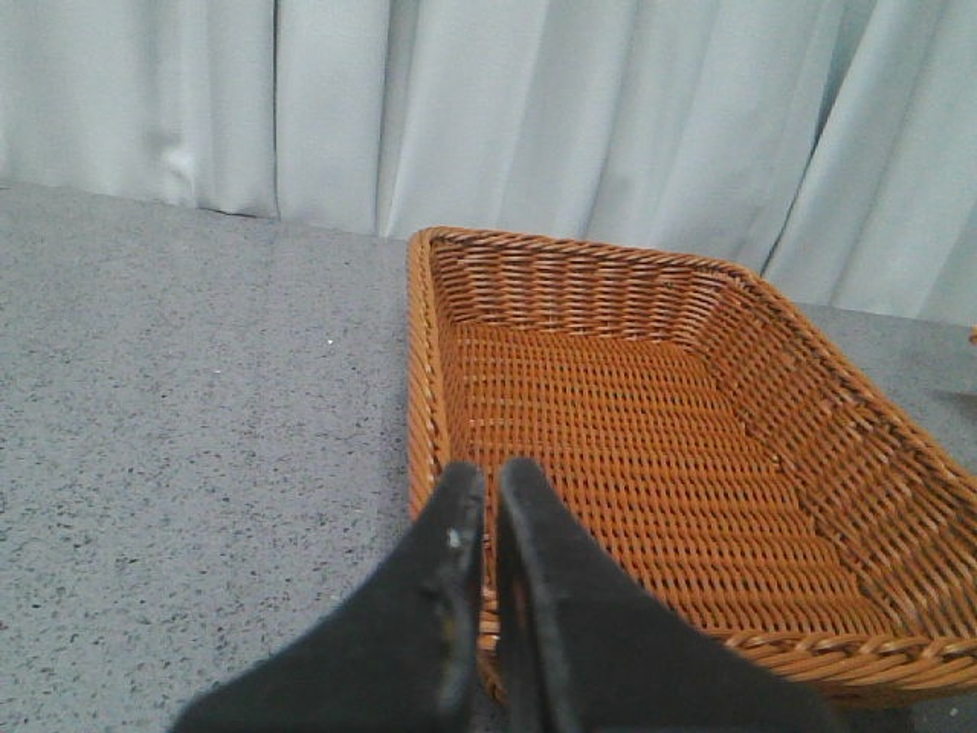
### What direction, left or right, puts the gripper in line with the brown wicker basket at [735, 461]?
Right.

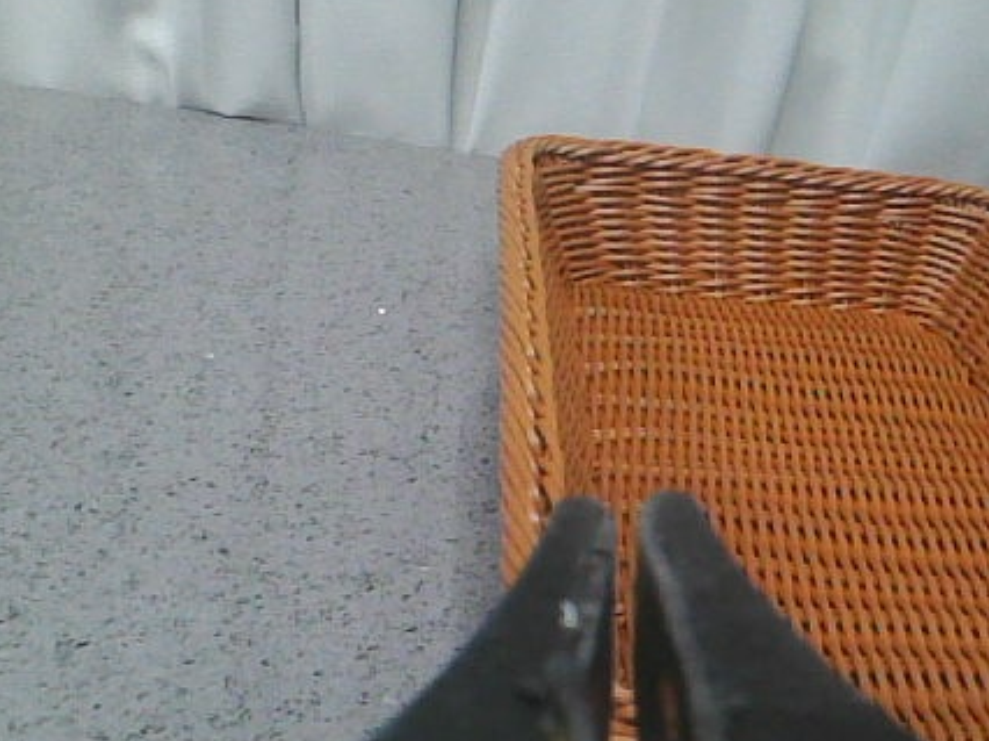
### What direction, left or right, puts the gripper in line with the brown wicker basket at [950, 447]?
Right.

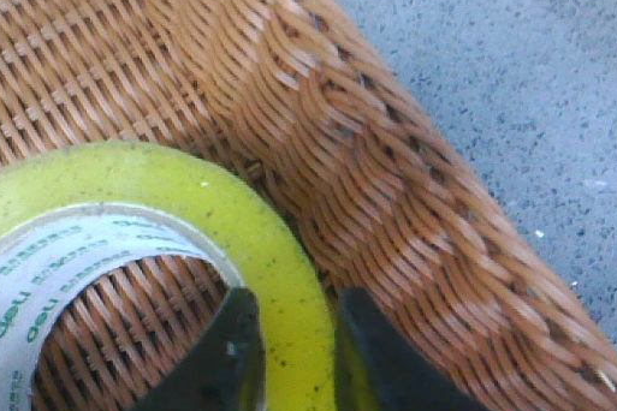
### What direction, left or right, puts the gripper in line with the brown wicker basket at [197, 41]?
Left.

